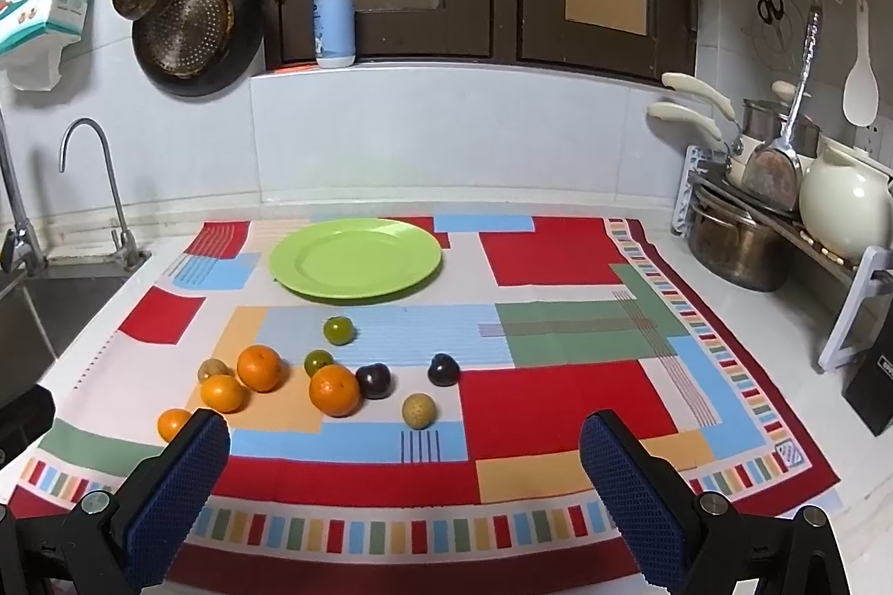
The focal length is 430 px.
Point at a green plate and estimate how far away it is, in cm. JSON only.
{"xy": [347, 257], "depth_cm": 56.1}
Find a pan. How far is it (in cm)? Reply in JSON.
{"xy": [193, 48], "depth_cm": 48.3}
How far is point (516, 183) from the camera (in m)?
0.65
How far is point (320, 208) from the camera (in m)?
0.65
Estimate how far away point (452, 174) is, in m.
0.64
